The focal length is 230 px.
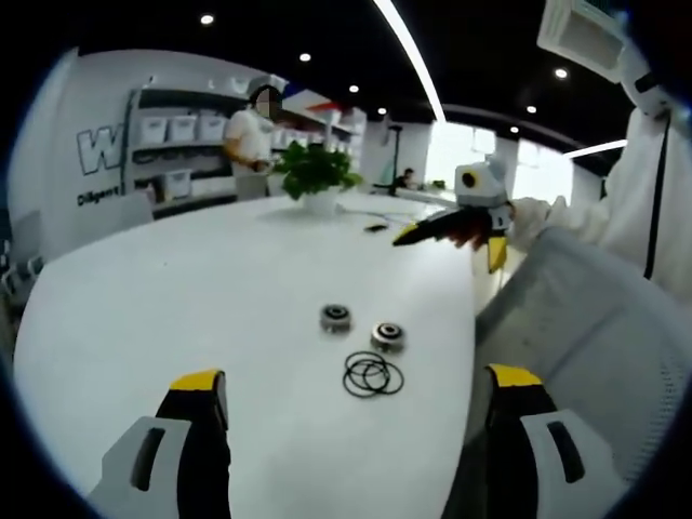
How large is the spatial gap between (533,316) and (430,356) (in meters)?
0.154

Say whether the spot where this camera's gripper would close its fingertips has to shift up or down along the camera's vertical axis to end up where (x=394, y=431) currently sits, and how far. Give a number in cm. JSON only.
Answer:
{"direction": "down", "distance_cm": 8.5}

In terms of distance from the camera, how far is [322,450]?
5.44 inches

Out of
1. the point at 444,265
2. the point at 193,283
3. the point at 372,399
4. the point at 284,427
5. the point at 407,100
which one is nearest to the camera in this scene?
the point at 284,427

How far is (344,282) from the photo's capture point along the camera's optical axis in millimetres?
407

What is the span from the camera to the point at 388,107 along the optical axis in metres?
4.326

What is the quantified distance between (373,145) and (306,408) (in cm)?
555.0

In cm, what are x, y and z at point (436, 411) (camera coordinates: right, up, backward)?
(8.1, -14.0, -17.8)

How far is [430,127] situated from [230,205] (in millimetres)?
5195

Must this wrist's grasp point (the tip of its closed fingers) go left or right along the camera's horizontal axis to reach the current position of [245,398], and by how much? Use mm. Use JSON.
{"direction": "left", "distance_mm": 102}

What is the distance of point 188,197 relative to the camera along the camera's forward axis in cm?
182.9

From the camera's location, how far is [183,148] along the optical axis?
1586mm

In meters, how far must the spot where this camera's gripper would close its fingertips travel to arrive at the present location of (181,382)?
0.091

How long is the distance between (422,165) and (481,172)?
5.269 meters

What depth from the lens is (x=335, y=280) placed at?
1.349 ft

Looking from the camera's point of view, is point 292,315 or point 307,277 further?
point 307,277

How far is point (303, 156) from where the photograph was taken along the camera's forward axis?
0.813 metres

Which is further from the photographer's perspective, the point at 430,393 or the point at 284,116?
the point at 284,116

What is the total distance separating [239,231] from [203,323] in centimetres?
45.7

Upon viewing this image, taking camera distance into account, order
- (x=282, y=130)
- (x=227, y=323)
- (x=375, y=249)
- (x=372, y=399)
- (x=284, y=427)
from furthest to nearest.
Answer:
1. (x=282, y=130)
2. (x=375, y=249)
3. (x=227, y=323)
4. (x=372, y=399)
5. (x=284, y=427)

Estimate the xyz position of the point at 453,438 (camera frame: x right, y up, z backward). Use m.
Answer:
(0.091, -0.155, -0.148)

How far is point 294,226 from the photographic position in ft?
2.425

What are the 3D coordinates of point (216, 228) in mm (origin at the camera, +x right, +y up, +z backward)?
(-447, 123, -661)

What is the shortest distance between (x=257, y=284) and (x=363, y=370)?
237 mm

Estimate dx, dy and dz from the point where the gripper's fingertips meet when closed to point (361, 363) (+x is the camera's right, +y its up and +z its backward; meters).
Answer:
(0.007, -0.049, -0.121)

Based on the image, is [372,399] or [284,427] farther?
[372,399]

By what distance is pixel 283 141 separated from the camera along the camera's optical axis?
2.614m
